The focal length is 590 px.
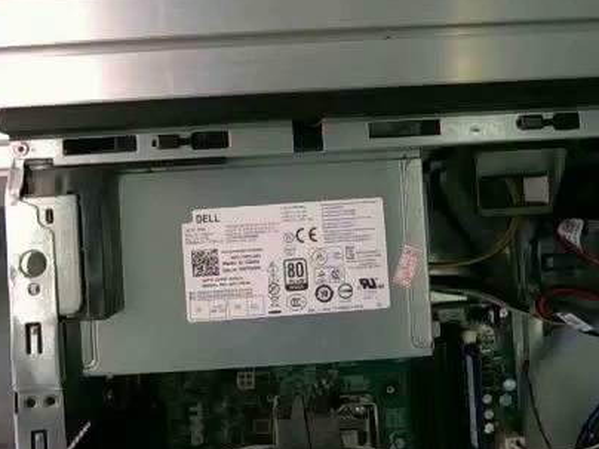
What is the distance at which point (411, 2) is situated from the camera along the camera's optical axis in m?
0.38

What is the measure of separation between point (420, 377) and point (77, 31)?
30.9 centimetres

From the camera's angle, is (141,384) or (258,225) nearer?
(258,225)

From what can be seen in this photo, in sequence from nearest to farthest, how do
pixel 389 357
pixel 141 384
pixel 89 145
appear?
pixel 89 145 < pixel 389 357 < pixel 141 384

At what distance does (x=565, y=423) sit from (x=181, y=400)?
0.24m

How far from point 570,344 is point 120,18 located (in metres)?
0.36

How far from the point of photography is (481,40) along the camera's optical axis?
0.39 meters

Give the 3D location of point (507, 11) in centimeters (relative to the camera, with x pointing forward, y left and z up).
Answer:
(38.7, -13.8, 14.2)

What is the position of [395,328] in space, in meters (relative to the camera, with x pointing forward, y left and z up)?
(0.228, -0.036, -0.039)

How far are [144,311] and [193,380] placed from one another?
15.5 centimetres

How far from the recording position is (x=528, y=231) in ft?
1.23

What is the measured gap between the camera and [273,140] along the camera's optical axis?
0.696 ft

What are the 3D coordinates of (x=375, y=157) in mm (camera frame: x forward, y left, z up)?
(224, -29, 25)

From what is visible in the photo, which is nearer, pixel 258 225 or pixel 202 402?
pixel 258 225

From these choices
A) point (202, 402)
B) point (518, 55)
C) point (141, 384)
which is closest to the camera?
point (141, 384)

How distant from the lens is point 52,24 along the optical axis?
36.6cm

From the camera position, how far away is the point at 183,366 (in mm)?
223

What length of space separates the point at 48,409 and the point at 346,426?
0.21 m

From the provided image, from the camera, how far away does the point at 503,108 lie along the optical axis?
0.22 m

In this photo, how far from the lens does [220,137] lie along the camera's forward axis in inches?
8.29

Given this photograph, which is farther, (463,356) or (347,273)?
(463,356)

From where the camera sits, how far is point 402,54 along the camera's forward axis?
0.38 metres

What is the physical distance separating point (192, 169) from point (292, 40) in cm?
19.1
